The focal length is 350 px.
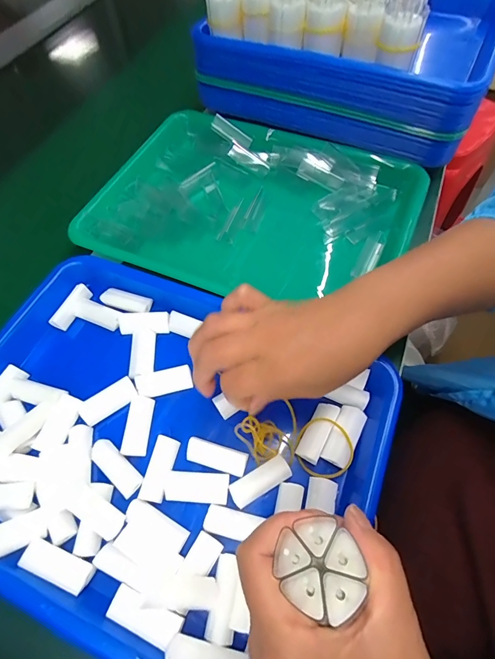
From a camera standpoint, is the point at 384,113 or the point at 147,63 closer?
the point at 384,113

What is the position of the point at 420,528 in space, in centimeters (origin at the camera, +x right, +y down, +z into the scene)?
(13.3, 15.3, 27.2)

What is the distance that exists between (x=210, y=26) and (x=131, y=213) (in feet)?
0.773

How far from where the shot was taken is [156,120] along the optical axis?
64.45 inches

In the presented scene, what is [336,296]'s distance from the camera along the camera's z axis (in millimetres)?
254

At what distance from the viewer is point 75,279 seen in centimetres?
34.5

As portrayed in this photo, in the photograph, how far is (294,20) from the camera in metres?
0.363

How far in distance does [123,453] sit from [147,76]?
5.823 feet

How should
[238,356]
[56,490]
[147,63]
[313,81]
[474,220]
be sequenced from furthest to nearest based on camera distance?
[147,63] > [313,81] > [474,220] > [56,490] > [238,356]

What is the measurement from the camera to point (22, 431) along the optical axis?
27.4 cm

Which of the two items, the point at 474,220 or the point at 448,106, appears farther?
the point at 448,106

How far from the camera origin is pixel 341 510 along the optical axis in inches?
10.01

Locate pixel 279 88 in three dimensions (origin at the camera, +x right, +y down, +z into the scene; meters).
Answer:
(0.037, -0.277, 0.405)

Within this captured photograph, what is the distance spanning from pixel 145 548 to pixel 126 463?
6.1 centimetres

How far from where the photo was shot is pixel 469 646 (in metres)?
0.206

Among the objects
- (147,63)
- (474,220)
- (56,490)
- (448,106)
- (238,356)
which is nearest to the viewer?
(238,356)

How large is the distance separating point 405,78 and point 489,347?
45.9 centimetres

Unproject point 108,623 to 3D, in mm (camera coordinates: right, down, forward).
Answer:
(-84, 178, 213)

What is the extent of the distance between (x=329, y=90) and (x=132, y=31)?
58.66 inches

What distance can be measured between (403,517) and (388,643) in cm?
16.0

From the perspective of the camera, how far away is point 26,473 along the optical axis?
263mm

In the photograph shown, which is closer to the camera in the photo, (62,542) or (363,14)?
(62,542)

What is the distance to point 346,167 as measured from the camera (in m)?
0.401
